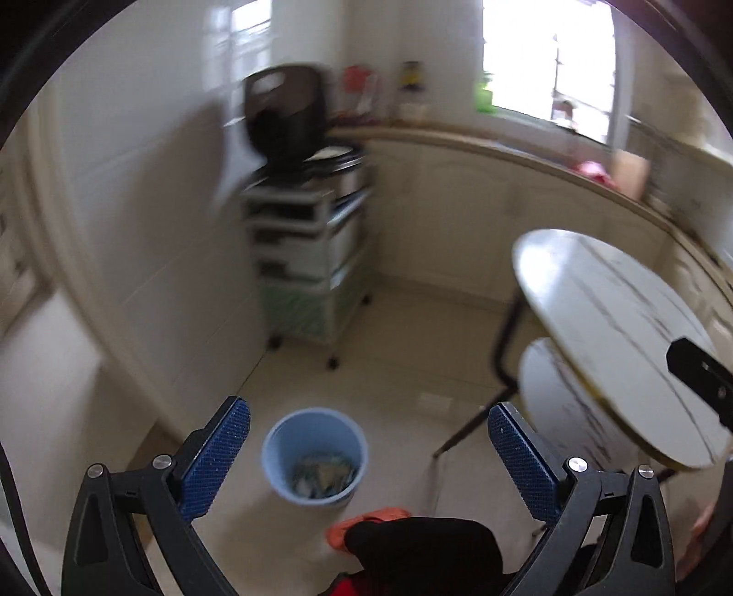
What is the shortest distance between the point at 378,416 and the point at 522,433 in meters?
0.929

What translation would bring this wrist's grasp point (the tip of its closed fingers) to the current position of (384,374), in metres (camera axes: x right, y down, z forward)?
(0.052, 0.179, 0.968)

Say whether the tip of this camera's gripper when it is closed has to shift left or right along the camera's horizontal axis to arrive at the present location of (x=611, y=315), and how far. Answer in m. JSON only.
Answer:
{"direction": "right", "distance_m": 0.398}

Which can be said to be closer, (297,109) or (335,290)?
(297,109)

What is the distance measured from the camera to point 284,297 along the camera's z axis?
3.445ft

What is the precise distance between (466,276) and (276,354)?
0.948 metres

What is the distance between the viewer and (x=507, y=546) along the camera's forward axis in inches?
23.52

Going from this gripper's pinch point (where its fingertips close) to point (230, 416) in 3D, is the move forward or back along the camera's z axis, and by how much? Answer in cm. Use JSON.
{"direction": "back", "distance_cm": 4.1}

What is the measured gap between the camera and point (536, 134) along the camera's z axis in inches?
47.38

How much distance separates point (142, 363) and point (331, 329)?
696 millimetres

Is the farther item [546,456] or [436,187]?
[436,187]

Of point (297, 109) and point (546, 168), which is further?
point (546, 168)

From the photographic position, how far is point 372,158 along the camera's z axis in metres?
1.104

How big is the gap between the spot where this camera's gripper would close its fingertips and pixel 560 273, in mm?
467

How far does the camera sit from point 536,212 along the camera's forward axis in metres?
1.039

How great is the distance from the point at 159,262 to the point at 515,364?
1322mm

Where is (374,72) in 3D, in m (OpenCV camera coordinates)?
(0.018, -1.295, 1.109)

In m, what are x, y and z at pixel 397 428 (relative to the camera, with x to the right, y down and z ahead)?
(0.092, 0.372, 0.927)

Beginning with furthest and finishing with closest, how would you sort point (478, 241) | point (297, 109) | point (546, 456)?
point (478, 241) > point (297, 109) > point (546, 456)

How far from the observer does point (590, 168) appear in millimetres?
1038

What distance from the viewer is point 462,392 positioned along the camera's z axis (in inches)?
40.79

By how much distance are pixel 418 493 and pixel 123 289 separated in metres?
0.962

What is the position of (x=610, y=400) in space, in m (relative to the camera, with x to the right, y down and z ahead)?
(0.281, 0.096, 0.241)

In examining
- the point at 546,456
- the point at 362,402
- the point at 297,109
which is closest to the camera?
the point at 546,456

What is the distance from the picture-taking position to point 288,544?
2.028ft

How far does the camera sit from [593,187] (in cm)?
86.6

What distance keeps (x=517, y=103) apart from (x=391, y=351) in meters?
1.600
